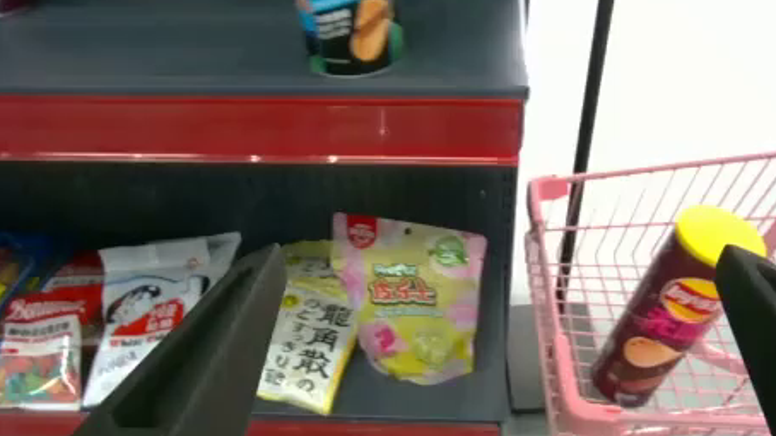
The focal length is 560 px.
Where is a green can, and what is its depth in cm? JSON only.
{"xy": [351, 19], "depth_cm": 32.6}
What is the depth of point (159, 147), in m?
0.360
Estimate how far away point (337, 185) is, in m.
0.772
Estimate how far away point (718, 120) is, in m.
2.113
